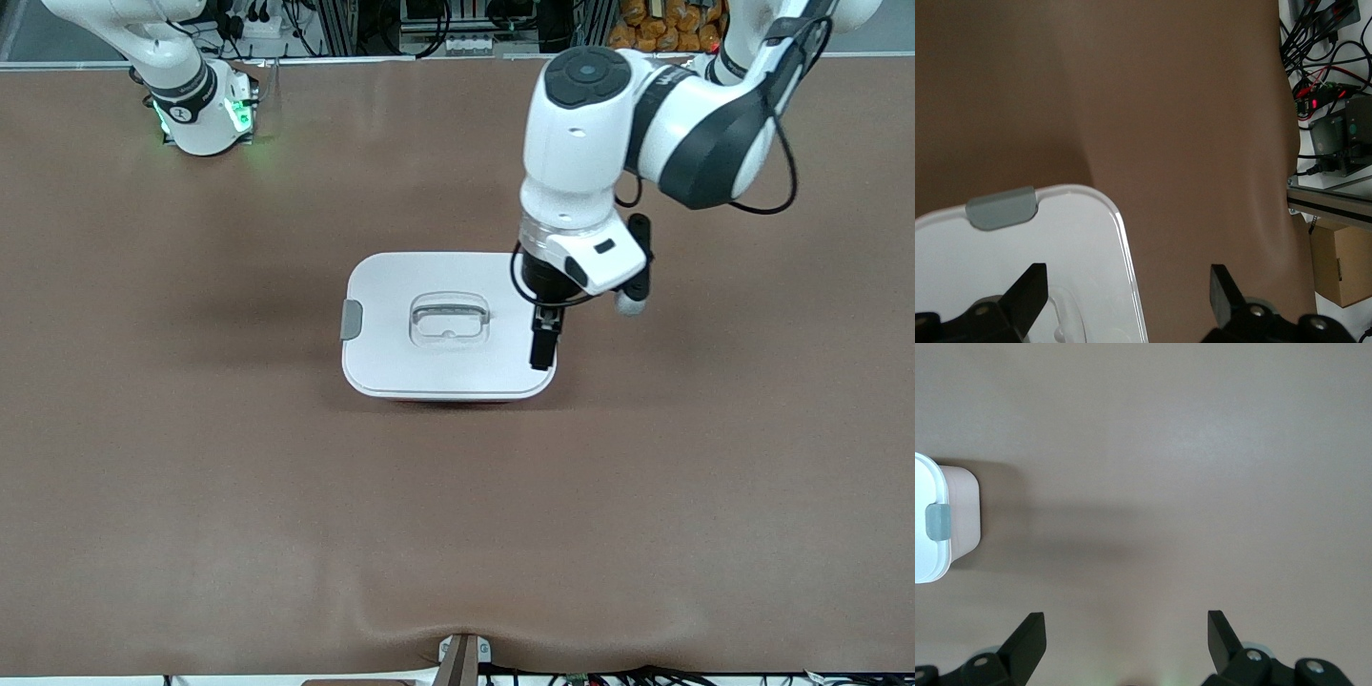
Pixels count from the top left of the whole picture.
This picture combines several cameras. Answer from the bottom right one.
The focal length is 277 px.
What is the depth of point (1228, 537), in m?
0.612
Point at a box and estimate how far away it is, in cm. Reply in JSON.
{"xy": [933, 521], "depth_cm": 40.9}
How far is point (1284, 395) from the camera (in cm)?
55.5
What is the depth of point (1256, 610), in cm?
63.6
